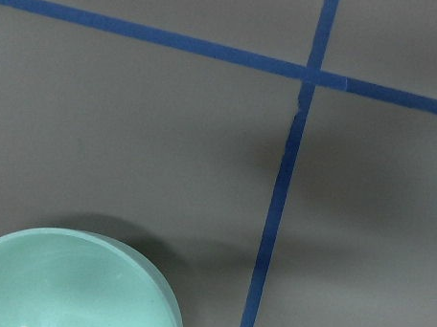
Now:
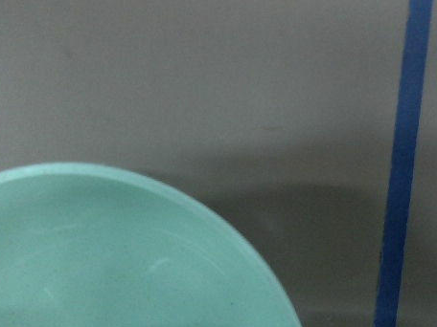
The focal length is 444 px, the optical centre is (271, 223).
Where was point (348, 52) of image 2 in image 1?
[244, 169]
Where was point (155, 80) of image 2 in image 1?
[129, 166]
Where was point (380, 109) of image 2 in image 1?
[258, 206]
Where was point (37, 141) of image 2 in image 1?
[53, 190]
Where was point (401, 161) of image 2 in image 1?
[266, 237]
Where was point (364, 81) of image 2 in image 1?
[251, 188]
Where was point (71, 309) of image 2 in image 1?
[59, 293]
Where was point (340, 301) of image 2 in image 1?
[220, 313]
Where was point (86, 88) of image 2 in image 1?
[87, 164]
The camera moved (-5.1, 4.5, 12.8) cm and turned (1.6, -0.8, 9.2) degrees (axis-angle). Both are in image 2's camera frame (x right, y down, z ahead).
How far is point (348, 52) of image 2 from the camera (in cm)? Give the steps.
Match in image 1: (244, 169)
Lens distortion: small
Corrected for the turn = (244, 169) rotated by (-1.6, 0.8, -9.2) degrees = (243, 186)
Disparity in y = 186 - 52 = 134 px
Pixels from centre = 186 - 223 = -37 px
Depth = (focal length * move down - pixels from centre * move ahead) / disparity = (444 * 4.5 - (-37) * 12.8) / 134 = (1998 - (-473.6)) / 134 = 2471.6 / 134 = 18.4 cm
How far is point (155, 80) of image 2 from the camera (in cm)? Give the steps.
Match in image 1: (129, 166)
Lens distortion: small
Corrected for the turn = (129, 166) rotated by (-1.6, 0.8, -9.2) degrees = (130, 201)
Disparity in y = 201 - 80 = 121 px
Pixels from centre = 201 - 223 = -22 px
Depth = (focal length * move down - pixels from centre * move ahead) / disparity = (444 * 4.5 - (-22) * 12.8) / 121 = (1998 - (-281.6)) / 121 = 2279.6 / 121 = 18.8 cm
